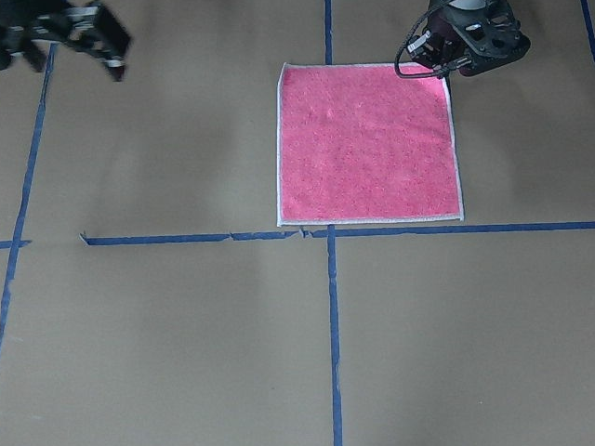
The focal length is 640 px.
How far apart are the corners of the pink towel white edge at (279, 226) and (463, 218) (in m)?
0.242
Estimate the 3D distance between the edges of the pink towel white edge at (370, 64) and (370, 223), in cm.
23.5
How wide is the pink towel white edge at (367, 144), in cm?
25.0
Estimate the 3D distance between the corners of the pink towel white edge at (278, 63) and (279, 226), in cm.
24.1
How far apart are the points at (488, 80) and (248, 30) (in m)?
0.364
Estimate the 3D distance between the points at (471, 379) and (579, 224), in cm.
25.2
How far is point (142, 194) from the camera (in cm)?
84.5
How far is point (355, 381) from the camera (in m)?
0.760
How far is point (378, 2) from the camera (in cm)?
99.0
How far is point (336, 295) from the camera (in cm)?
80.2
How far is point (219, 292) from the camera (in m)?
0.799
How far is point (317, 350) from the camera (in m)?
0.772
